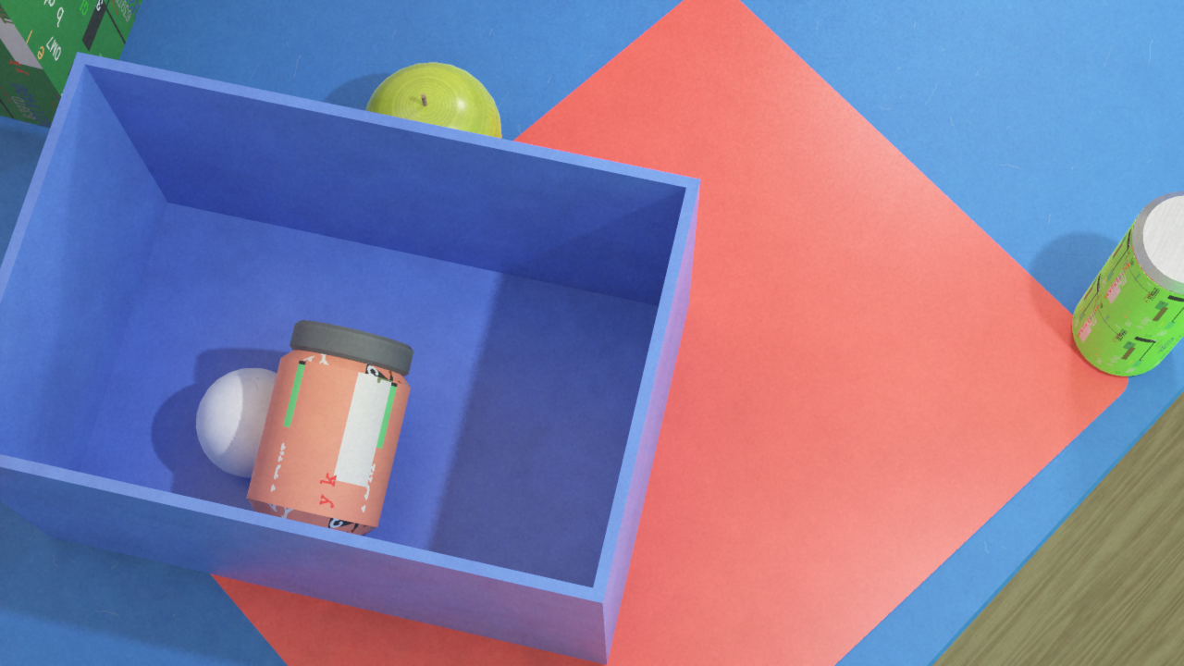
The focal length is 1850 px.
The can at pixel (1137,294) — depth?
1) 19.4in
2) 6.0in
3) 10.8in
4) 35.1in
4
Give me the range from the camera to the jar at pixel (332,428).
1) 3.7in
2) 7.8in
3) 34.9in
4) 16.5in
3
How far away from the viewer does the point at (154,372) sit?
1) 25.1in
2) 96.1in
3) 39.3in
4) 61.4in
3
